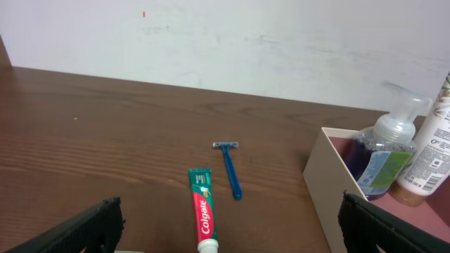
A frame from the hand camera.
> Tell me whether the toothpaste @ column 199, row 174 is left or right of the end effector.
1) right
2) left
2
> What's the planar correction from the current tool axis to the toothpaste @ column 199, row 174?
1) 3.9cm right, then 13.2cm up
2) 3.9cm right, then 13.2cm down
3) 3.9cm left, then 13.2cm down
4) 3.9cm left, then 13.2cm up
3
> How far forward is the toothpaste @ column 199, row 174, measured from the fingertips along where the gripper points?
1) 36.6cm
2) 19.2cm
2
